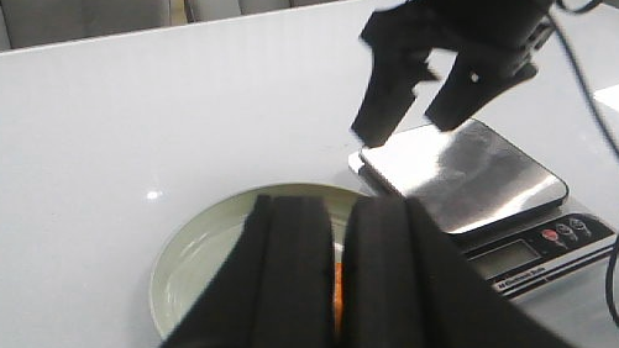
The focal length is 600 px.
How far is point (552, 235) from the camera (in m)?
0.47
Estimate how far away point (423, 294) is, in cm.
8.6
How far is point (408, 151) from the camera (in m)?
0.54
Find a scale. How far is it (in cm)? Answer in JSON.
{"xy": [509, 214], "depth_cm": 47.2}
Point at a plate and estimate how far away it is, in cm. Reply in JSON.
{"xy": [192, 257], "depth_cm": 45.2}
